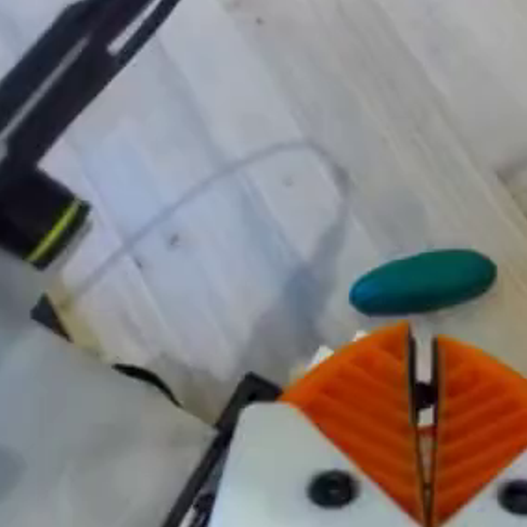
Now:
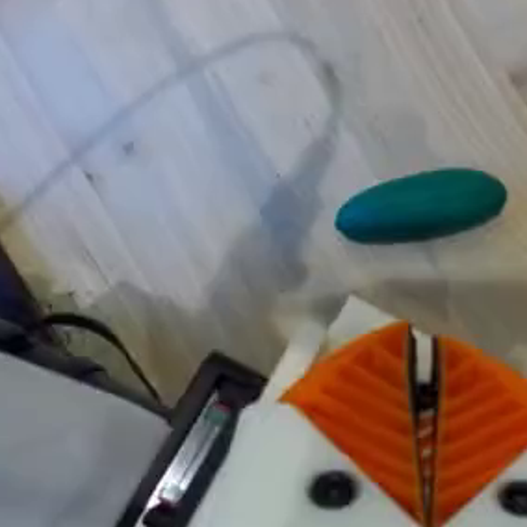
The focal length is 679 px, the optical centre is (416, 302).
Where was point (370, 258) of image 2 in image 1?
[379, 329]
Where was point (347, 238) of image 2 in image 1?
[360, 312]
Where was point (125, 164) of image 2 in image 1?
[170, 252]
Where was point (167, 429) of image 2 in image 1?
[213, 435]
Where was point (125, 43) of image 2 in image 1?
[173, 154]
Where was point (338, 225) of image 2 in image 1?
[352, 299]
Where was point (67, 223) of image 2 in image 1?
[118, 303]
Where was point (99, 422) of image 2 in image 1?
[163, 422]
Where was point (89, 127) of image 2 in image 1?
[141, 222]
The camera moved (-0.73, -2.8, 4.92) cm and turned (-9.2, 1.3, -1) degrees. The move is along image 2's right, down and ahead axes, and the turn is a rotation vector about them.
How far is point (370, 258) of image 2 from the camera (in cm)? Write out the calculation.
Match in image 1: (379, 329)
Lens distortion: small
With the camera's turn undone = (379, 329) rotated by (9.2, -1.3, 1) degrees = (364, 219)
Shift in y = 219 - 258 = -39 px
Pixels from centre = 219 - 302 = -83 px
Depth = (focal length × move down - pixels from centre × move ahead) / shift = (679 × (-2.8) - (-83) × 4.92) / (-39) = (-1901.2 - (-408.36)) / (-39) = -1492.84 / (-39) = 38.3 cm
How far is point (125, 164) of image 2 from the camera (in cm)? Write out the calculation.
Match in image 1: (170, 252)
Lens distortion: small
With the camera's turn undone = (170, 252) rotated by (9.2, -1.3, 1) degrees = (148, 135)
Shift in y = 135 - 164 = -29 px
Pixels from centre = 135 - 302 = -167 px
Depth = (focal length × move down - pixels from centre × move ahead) / shift = (679 × (-2.8) - (-167) × 4.92) / (-29) = (-1901.2 - (-821.64)) / (-29) = -1079.56 / (-29) = 37.2 cm
